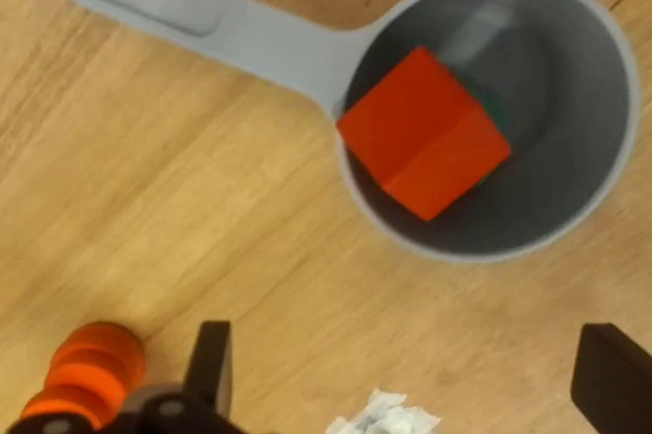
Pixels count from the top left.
To pick up the orange block seen at (417,129), how wide is it across in m? Answer: approx. 0.04 metres
In this image, which is closer: the orange block seen at (417,129) or the grey cup seen at (529,45)? Answer: the orange block
